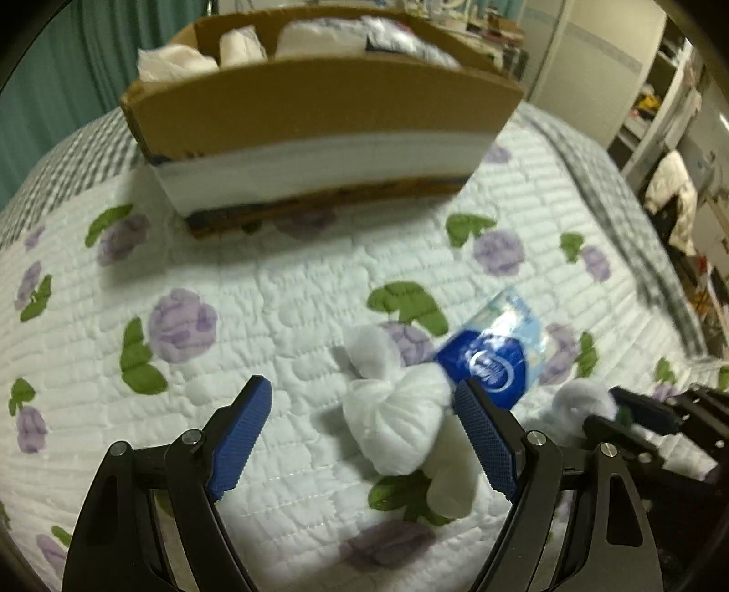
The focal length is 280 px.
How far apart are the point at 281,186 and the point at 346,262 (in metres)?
0.061

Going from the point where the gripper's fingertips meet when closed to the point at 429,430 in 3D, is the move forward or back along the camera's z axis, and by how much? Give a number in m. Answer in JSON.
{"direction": "back", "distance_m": 0.027}

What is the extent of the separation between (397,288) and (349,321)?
0.036 metres

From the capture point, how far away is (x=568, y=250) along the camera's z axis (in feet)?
0.643

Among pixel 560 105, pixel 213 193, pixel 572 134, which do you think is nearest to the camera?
pixel 213 193

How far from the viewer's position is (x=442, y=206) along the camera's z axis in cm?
20.1

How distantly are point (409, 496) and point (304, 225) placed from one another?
0.171 m

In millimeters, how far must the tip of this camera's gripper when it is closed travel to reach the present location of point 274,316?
58

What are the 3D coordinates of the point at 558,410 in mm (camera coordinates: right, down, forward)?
(110, 58, 121)

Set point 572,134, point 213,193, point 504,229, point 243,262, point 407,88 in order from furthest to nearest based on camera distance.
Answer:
point 572,134, point 504,229, point 243,262, point 213,193, point 407,88

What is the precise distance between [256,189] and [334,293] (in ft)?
0.243

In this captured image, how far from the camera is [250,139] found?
10.4cm

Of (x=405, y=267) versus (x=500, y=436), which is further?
(x=405, y=267)

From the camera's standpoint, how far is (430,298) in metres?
0.166

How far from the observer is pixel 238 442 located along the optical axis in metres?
0.078

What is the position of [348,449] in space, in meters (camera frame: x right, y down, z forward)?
(-0.006, 0.069, 0.123)

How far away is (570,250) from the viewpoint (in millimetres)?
196

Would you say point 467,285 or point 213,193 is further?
point 467,285

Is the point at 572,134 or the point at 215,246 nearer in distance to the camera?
the point at 215,246

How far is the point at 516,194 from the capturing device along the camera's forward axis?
0.214 meters

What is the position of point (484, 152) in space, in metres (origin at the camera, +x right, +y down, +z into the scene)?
(0.087, -0.109, 0.165)

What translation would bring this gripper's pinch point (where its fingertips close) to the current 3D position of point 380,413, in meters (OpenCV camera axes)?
(0.008, 0.009, -0.022)

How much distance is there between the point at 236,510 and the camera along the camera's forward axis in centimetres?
9.5

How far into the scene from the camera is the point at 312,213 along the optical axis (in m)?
0.184

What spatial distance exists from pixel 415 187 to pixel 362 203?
0.040m

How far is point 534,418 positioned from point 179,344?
0.689 feet

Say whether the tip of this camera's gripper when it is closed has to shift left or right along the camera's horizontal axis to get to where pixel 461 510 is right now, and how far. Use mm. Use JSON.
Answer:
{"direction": "right", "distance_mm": 41}
